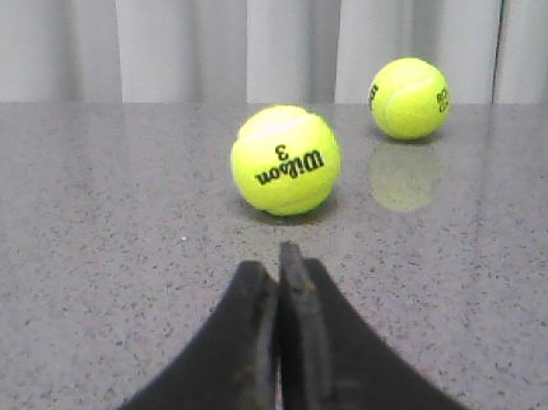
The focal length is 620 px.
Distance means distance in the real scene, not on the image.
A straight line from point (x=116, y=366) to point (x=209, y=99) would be 45.8 centimeters long.
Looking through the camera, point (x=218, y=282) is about 32.9 centimeters away.
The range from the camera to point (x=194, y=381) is 7.9 centimeters.
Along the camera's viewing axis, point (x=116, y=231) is 39.0 centimeters out.
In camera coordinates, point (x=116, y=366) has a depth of 26.9 centimeters.
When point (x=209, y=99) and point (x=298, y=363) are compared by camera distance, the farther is point (x=209, y=99).
